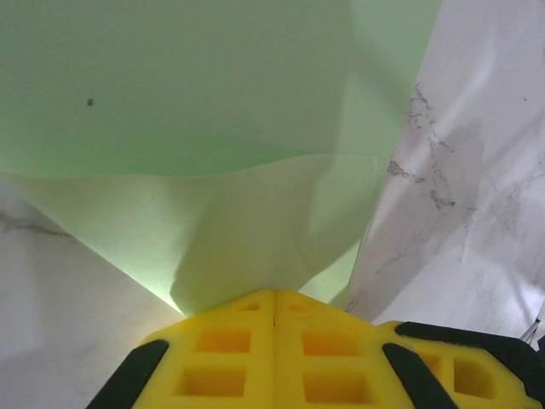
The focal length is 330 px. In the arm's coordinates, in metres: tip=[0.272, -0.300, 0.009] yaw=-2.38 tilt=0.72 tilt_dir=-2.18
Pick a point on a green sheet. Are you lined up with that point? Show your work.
Green sheet: pixel (209, 140)
Spot straight below the gripper: (274, 307)
Offset right in the picture ≈ -0.017 m
Offset up in the picture ≈ 0.050 m
Picture right, in the arm's axes = (cos(yaw), sin(yaw)) = (cos(-2.38), sin(-2.38)) = (-0.724, -0.690)
Picture up, in the arm's axes = (-sin(yaw), cos(yaw)) = (0.690, -0.724)
Move = offset right · picture right + offset up · picture up = -0.017 · (-0.724, -0.690) + 0.050 · (0.690, -0.724) = (0.047, -0.024) m
Goal = tip + move = (0.272, -0.300) + (0.047, -0.024) = (0.319, -0.324) m
Distance to move = √(0.047² + (-0.024)²) = 0.053 m
Lined up (within 0.02 m)? 0.053 ≥ 0.02, so no
